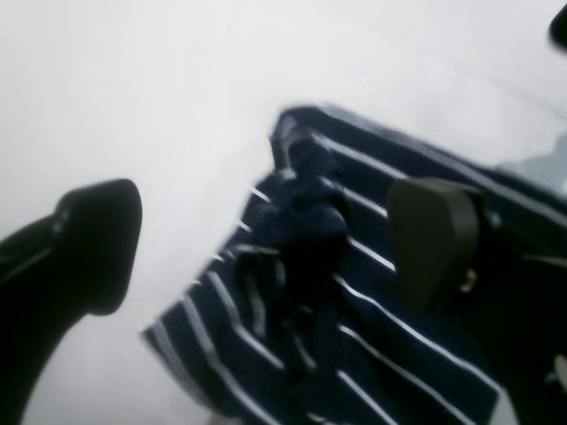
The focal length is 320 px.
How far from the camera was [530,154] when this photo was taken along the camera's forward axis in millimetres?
242

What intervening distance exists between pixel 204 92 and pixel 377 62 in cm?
16.1

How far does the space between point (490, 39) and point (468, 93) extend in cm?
6.3

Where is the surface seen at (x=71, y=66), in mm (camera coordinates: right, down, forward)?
(-234, -162, 345)

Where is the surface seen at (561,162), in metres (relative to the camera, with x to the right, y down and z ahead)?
(0.201, -0.036, 0.237)

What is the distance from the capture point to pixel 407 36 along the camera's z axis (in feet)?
0.967

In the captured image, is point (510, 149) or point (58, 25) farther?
point (58, 25)

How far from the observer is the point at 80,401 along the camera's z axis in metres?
0.221

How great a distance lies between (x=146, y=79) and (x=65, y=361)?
0.265 metres

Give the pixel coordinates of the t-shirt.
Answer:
(312,266)

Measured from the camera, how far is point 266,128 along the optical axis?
0.278 metres

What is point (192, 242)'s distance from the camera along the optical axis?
250mm

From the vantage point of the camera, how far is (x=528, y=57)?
0.888 feet

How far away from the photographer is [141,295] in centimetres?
24.2

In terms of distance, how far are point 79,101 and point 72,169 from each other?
3.19 inches

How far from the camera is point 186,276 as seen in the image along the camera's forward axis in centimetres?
24.0

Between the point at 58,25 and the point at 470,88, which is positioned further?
the point at 58,25
